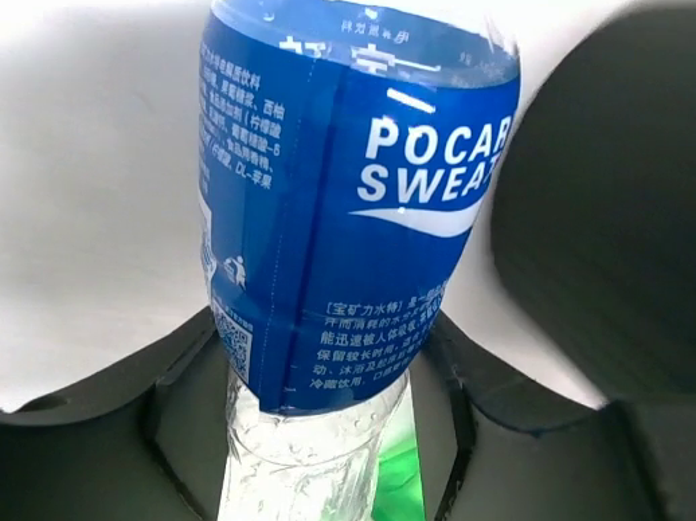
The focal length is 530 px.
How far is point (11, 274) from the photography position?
0.176 m

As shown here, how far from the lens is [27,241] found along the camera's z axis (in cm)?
17.3

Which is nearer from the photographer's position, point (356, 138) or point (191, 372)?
point (356, 138)

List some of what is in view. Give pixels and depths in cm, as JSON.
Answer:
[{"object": "blue-labelled bottle", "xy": [355, 228], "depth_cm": 7.7}]

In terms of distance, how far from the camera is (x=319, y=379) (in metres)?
0.095

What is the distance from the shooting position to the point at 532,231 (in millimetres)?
231

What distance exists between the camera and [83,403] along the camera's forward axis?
74 mm

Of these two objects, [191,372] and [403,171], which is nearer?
[403,171]

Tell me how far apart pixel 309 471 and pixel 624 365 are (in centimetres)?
12.4

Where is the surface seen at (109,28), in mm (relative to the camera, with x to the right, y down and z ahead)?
(-70, -68, 152)

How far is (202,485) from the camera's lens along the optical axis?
10.1cm

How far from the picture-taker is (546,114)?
225 millimetres

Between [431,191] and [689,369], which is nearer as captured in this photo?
[431,191]

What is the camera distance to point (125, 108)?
164mm

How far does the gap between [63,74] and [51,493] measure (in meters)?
0.136

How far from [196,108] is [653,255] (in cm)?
16.0

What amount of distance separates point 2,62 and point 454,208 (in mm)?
139

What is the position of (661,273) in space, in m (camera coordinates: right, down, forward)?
(0.104, 0.004, 0.173)
